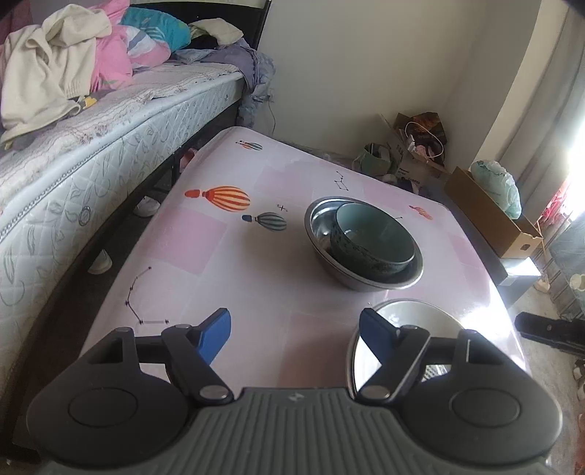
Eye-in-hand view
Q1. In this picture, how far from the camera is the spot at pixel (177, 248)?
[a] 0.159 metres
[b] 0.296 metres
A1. b

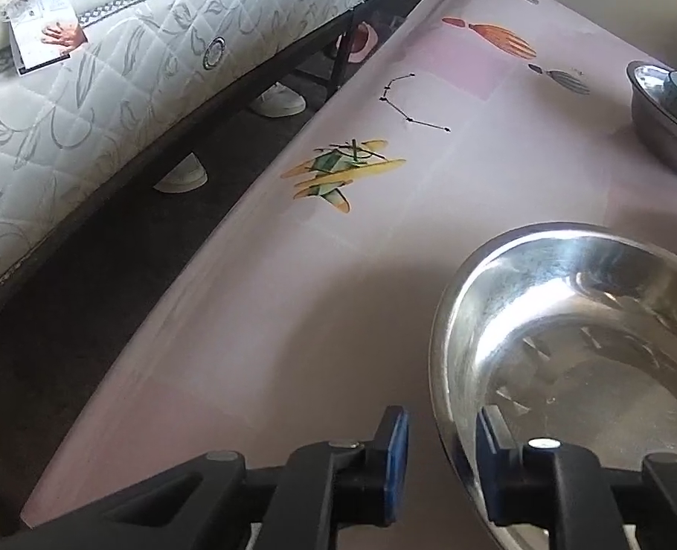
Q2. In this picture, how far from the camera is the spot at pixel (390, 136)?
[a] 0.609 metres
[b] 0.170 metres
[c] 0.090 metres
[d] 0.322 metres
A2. d

